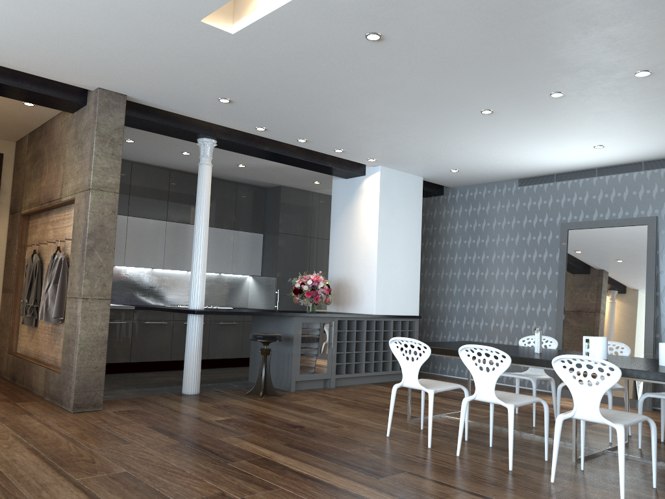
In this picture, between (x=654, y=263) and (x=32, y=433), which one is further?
(x=654, y=263)

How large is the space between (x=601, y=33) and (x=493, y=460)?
10.1ft

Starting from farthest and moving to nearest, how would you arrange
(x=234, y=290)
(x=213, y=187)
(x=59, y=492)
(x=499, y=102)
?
(x=234, y=290)
(x=213, y=187)
(x=499, y=102)
(x=59, y=492)

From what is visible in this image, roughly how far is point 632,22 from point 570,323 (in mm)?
4627

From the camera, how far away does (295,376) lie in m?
6.91

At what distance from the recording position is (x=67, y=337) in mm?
5400

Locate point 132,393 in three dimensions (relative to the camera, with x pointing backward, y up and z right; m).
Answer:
(-6.29, -1.57, -2.18)

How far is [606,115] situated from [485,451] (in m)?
3.41

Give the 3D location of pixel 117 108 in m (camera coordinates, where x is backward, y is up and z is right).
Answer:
(-5.52, 1.35, -2.06)

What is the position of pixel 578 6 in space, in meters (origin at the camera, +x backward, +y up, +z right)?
(-3.59, 1.52, 1.53)

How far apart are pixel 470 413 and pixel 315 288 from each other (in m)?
2.47

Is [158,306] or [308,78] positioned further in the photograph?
[158,306]

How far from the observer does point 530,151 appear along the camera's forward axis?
22.7 ft

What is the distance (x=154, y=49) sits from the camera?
4.50 meters

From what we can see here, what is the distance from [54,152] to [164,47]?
8.30 ft

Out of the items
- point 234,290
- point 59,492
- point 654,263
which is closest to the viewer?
point 59,492

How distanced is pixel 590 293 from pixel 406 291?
2.42m

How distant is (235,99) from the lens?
5558mm

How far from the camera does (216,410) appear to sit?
5.56 meters

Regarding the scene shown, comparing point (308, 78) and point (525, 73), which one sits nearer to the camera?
point (525, 73)

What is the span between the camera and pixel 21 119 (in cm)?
654

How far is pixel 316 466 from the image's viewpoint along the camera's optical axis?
384cm

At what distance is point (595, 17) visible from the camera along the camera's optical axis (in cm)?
372
